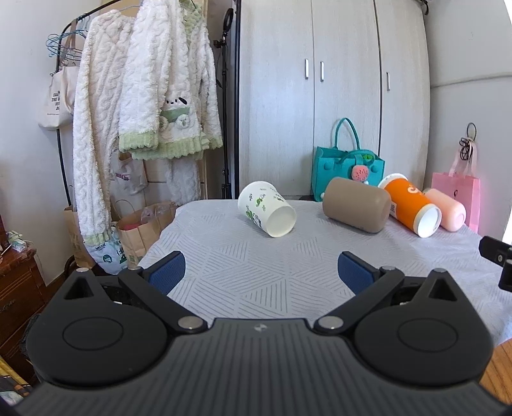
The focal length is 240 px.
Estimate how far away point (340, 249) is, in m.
0.312
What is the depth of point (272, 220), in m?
0.334
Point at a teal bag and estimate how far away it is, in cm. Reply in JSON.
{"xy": [333, 162], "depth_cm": 86.8}
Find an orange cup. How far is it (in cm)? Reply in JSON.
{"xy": [411, 207], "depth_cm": 34.8}
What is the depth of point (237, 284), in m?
0.243
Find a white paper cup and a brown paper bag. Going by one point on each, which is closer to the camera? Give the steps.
White paper cup: pixel (260, 203), depth ≈ 34.8 cm
Brown paper bag: pixel (137, 240), depth ≈ 87.6 cm
Compare the depths: 34.8 < 87.6
Answer: white paper cup
